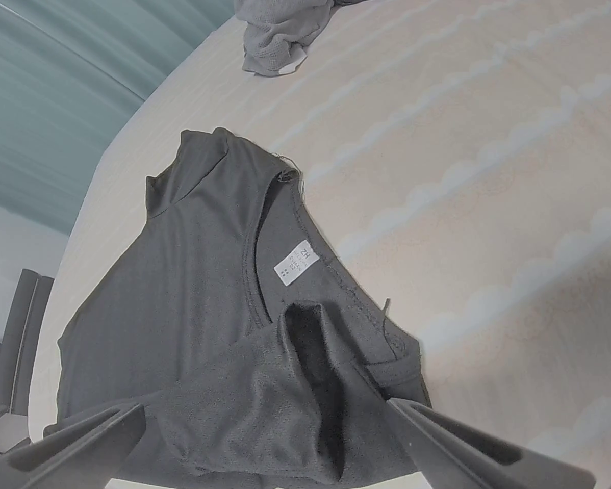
measured depth of the spot at pixel (x=41, y=259):
161 centimetres
d(the spot at pixel (x=413, y=331), the spot at pixel (x=137, y=305)):
31 centimetres
the spot at pixel (x=214, y=431) observed depth:
13 centimetres
